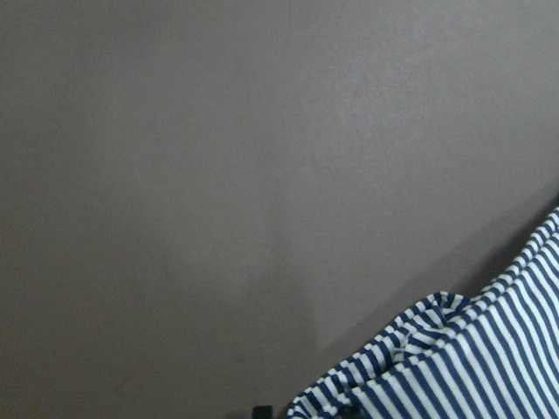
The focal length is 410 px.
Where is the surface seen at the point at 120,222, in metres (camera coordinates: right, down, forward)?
(-0.062, 0.004, 0.158)

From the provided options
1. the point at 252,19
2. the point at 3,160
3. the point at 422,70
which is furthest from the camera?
the point at 422,70

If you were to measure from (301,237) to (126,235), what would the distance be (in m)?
0.07

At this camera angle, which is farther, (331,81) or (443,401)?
(331,81)

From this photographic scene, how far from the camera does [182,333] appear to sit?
15.8 cm

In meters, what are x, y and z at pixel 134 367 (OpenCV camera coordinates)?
(-0.054, 0.058, 0.152)

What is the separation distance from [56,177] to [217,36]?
90mm

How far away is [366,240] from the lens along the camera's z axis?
184mm

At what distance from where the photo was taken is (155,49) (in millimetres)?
171

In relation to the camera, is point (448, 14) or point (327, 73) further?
point (448, 14)

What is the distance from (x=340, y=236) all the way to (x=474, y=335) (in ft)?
0.22

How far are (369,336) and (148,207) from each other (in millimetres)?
108

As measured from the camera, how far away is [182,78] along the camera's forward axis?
0.17 m

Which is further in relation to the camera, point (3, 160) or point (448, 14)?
point (448, 14)

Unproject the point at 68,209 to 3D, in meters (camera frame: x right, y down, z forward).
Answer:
(-0.080, -0.001, 0.154)

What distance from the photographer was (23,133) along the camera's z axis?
15.4cm

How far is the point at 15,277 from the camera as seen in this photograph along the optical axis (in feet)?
0.48

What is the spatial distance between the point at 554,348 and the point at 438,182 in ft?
0.29

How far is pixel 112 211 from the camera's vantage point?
158 mm

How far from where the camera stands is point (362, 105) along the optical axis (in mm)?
193

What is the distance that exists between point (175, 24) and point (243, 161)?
66 mm

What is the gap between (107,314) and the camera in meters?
0.15

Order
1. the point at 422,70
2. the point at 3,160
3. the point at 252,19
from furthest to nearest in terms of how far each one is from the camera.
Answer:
the point at 422,70 → the point at 252,19 → the point at 3,160
